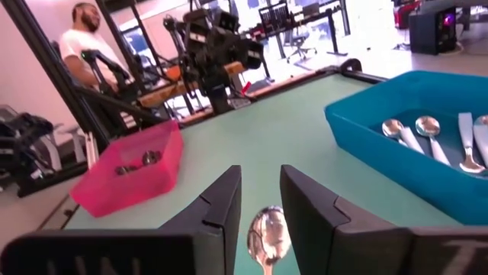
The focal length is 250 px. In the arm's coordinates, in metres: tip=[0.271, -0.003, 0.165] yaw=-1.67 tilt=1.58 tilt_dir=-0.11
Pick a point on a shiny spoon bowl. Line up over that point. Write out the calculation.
Shiny spoon bowl: at (268, 234)
Where the gripper would land: below the image
Gap right in the image ≈ -0.019 m
Gap up in the image ≈ 0.072 m
Image right, in the arm's axes = (cos(yaw), sin(yaw)) = (cos(-1.67), sin(-1.67)) = (-0.099, -0.995)
Image up, in the arm's axes = (-sin(yaw), cos(yaw)) = (0.995, -0.099)
Move = gap right × image right + gap up × image up = -0.019 × (-0.099, -0.995) + 0.072 × (0.995, -0.099) = (0.074, 0.012) m
Goal = tip + move = (0.271, -0.003) + (0.074, 0.012) = (0.345, 0.009) m
Distance to move = √(0.074² + 0.012²) = 0.075 m
Lined up already (within 0.02 m)? 0.075 ≥ 0.02, so no
